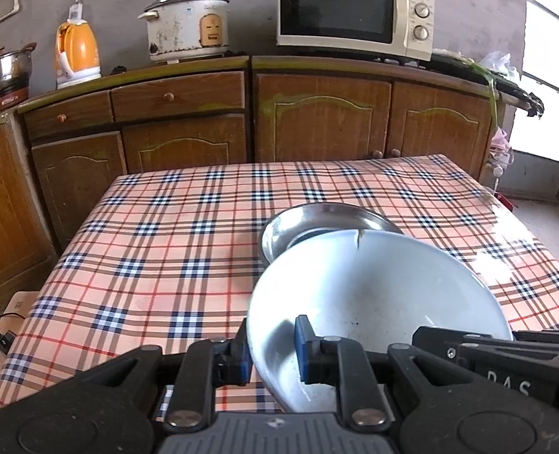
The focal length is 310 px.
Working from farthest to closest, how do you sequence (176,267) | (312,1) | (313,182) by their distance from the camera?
1. (312,1)
2. (313,182)
3. (176,267)

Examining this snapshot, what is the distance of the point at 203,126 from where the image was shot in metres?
0.82

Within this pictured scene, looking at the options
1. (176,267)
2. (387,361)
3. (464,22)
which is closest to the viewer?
(387,361)

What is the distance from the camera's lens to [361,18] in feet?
2.40

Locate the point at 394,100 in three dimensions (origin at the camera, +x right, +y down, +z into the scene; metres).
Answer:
(0.322, -0.363, 0.793)

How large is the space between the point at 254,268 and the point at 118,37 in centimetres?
125.6

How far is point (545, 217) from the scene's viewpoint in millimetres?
1491

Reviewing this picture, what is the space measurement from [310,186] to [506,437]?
23.95 inches

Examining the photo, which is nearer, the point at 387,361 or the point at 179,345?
the point at 387,361

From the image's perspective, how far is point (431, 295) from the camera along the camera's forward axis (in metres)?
0.16

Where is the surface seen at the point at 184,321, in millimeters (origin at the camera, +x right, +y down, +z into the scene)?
(-114, 111, 351)

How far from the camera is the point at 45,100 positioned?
28.06 inches

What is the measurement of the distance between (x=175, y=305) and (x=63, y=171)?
806 millimetres

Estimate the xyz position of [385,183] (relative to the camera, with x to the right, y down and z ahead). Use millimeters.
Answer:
(231, -98, 656)

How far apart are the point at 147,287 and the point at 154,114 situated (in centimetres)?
56.9

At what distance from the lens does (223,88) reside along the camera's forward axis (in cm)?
74.8

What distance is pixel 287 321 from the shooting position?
150 mm

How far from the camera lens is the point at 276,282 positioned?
149 mm

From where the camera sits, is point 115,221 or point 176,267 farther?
point 115,221

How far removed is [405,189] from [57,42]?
1.10 m

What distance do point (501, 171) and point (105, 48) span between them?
5.325 feet

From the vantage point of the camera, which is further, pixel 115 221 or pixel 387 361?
pixel 115 221

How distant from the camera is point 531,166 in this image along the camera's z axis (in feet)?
5.20
